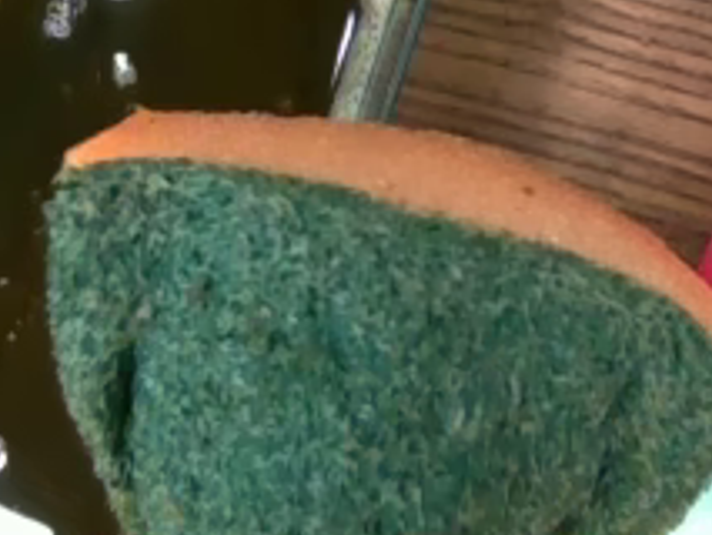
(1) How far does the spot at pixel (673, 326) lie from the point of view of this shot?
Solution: roughly 8 cm
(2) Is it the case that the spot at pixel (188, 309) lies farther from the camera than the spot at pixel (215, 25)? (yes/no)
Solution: no
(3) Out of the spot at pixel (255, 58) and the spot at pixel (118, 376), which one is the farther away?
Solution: the spot at pixel (255, 58)
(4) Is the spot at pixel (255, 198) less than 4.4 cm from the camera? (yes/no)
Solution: no
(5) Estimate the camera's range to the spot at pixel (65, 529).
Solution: roughly 20 cm
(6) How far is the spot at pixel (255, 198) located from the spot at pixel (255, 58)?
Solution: roughly 10 cm
